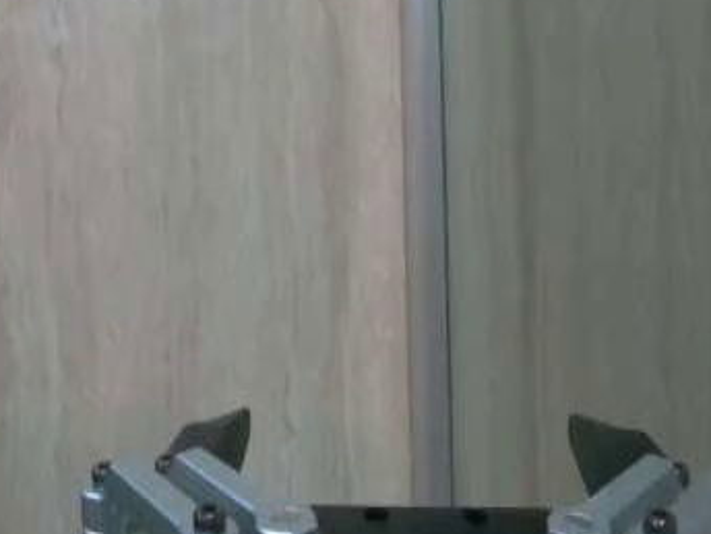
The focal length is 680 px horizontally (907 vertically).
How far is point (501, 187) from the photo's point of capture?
671mm

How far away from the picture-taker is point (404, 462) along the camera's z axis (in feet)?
2.215

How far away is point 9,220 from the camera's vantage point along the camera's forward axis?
533 millimetres

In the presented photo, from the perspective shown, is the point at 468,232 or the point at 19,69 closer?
the point at 19,69

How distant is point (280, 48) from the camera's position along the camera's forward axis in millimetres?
605

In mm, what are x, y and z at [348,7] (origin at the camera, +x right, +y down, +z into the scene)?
(-7, -185, 628)

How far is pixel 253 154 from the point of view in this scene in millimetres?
602

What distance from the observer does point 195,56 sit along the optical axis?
577 mm

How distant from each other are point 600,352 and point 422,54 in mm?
271

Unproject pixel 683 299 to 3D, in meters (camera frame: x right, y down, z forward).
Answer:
(0.253, 0.018, 0.514)

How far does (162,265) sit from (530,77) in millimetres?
372

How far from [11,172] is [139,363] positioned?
152mm

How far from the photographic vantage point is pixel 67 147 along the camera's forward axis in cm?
54.4

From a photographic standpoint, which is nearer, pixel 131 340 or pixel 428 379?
pixel 131 340

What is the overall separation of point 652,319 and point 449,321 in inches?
8.11

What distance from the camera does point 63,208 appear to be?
54.6 centimetres

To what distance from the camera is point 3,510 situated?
0.544m

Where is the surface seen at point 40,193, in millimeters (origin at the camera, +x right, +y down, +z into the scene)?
(-250, -45, 539)

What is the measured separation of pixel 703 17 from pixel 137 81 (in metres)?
0.449

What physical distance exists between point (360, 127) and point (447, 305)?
164 millimetres

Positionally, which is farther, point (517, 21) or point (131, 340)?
point (517, 21)
